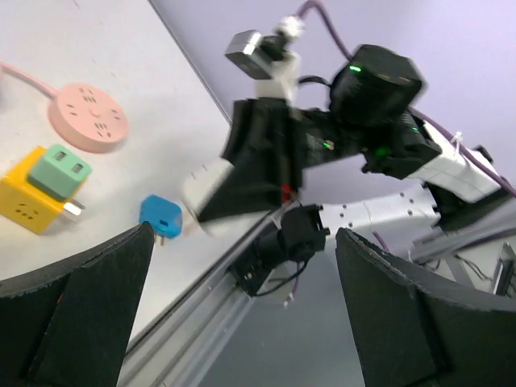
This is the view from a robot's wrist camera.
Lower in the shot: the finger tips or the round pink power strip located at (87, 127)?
In the shot, the finger tips appear lower than the round pink power strip located at (87, 127).
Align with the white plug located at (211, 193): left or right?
I'm going with left.
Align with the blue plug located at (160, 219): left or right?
I'm going with left.
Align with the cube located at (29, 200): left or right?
I'm going with left.
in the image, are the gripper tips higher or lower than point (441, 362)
In the image, the gripper tips appear higher than point (441, 362).
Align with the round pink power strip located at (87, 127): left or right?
I'm going with left.
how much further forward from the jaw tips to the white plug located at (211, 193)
9.8 centimeters or so.
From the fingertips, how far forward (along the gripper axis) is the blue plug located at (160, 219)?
Roughly 18.4 centimeters ahead of the tips.
